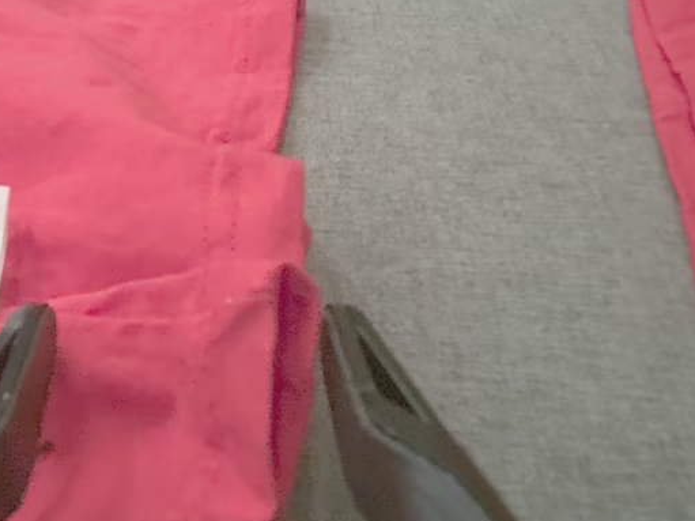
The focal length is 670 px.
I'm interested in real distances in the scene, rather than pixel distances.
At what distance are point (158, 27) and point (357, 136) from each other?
0.216ft

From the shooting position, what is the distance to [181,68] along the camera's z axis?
0.569 feet

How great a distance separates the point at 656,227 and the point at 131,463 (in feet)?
0.403

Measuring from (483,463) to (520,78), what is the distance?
0.112m

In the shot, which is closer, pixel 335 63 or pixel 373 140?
pixel 373 140

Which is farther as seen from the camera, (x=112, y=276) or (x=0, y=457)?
(x=112, y=276)

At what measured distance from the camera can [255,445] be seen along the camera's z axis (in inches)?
3.55

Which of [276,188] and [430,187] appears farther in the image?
[430,187]

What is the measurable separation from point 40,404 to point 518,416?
0.085 m

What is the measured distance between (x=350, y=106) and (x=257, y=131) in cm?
3.0

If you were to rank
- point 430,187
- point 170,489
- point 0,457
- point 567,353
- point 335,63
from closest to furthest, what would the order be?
1. point 0,457
2. point 170,489
3. point 567,353
4. point 430,187
5. point 335,63

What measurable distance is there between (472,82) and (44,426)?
143 mm

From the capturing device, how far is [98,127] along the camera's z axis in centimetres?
13.1

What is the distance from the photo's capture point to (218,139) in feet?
0.516

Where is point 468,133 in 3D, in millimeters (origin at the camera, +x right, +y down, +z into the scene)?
(29, -31, 178)

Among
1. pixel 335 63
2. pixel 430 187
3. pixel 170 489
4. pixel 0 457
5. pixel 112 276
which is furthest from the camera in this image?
pixel 335 63

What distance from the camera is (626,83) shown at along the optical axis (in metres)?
0.197

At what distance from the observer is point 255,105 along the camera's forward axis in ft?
0.551

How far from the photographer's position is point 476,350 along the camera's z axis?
138 millimetres

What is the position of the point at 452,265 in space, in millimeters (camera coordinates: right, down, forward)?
(21, 1, 151)

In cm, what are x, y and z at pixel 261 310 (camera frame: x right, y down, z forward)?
(-1.2, 0.7, 9.4)

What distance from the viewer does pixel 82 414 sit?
10.2cm

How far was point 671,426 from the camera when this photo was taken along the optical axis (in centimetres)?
13.4
